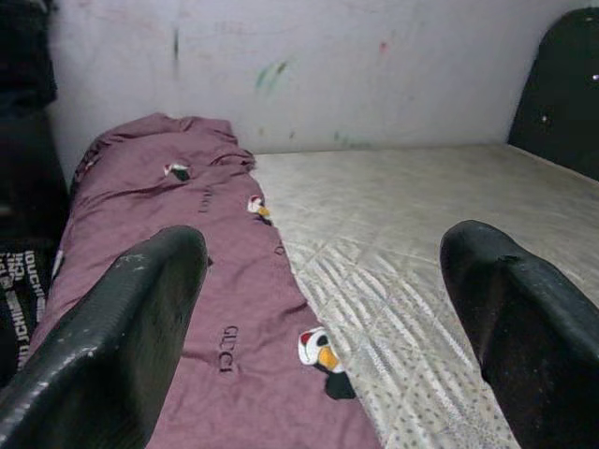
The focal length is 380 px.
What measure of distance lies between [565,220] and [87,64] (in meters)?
1.463

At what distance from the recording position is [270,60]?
1.272m

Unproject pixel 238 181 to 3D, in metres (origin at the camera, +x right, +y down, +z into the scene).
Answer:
(-0.183, -0.119, 1.085)

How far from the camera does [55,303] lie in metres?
0.674

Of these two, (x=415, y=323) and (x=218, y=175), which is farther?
(x=218, y=175)

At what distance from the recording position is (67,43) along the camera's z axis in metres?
1.074

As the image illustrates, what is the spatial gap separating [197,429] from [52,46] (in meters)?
1.113

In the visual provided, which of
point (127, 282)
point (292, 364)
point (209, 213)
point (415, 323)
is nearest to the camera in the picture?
point (127, 282)

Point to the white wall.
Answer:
[328,65]

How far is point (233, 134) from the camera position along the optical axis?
1344mm

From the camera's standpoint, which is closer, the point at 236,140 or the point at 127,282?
the point at 127,282

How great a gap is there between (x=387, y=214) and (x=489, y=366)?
0.988m

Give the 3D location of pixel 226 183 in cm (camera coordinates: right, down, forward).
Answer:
(-21.0, -11.1, 106.3)

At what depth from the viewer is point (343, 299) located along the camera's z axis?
73.1 cm

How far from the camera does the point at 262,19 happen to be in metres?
1.208

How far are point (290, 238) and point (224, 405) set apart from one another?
1.485 feet

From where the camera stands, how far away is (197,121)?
1.247m

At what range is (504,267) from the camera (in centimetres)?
7.4
